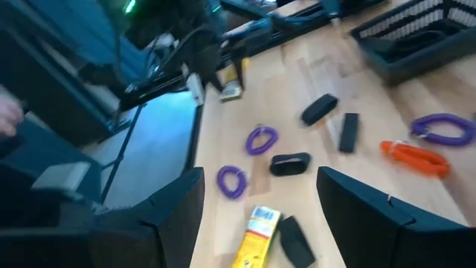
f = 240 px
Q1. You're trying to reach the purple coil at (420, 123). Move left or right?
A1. Right.

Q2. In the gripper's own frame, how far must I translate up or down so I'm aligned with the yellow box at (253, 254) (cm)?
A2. 16.0 centimetres down.

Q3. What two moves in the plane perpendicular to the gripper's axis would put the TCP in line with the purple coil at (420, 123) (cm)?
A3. 19.9 centimetres to the right / 3.3 centimetres down.

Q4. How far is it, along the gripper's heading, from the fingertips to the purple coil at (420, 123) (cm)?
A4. ~17.3 centimetres.

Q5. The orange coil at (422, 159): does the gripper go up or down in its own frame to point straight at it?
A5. Down.

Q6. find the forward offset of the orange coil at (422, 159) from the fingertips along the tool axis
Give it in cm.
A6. ~13.6 centimetres.

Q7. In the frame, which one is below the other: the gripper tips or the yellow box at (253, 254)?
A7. The yellow box at (253, 254).

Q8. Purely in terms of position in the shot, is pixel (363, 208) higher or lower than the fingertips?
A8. Lower.

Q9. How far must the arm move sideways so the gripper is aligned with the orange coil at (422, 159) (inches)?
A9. 7.2 inches to the right.

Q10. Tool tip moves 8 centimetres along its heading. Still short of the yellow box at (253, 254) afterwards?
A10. Yes.

